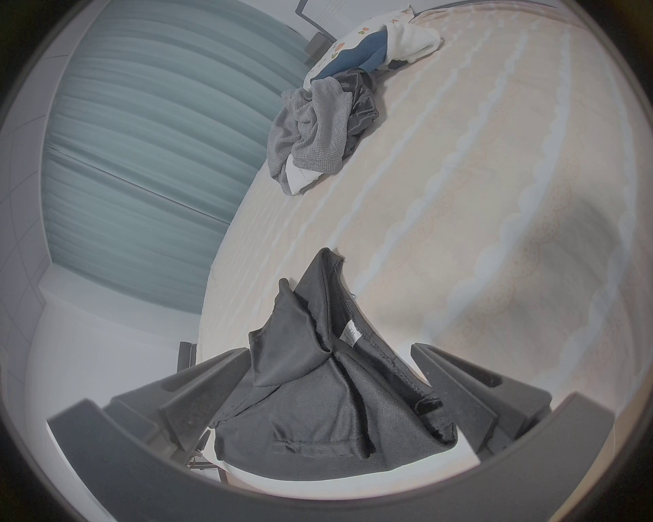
lens-to-spot at (371, 140) distance: 22.5 centimetres
far object the spot at (467, 166) vs the spot at (453, 345): The spot at (467, 166)
the spot at (384, 209) to the spot at (467, 166) straight line: 8.8 centimetres
range to the spot at (349, 380): 12.8 centimetres
viewer distance to the spot at (227, 285): 61.3 centimetres
